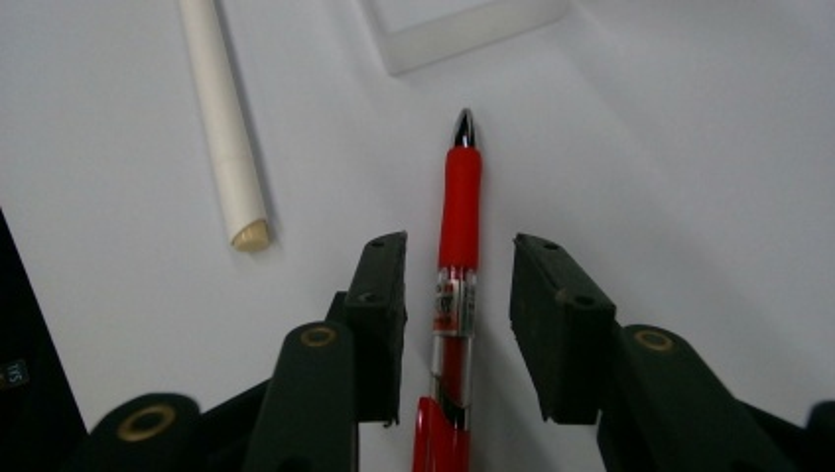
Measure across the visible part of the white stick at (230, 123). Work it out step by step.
True span ≈ 1.4 cm
Edges: (205, 129), (245, 120)
Apparent span = √((245 - 205)² + (129 - 120)²) = 41 px
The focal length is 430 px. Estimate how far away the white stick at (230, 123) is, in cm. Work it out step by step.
Depth = focal length × true span / apparent span = 430 × 1.4 / 41 = 14.7 cm
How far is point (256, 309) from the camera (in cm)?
13.4
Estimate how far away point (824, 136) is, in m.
0.137
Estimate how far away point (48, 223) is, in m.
0.149
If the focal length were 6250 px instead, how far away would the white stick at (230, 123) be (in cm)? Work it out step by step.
Depth = focal length × true span / apparent span = 6250 × 1.4 / 41 = 213.4 cm
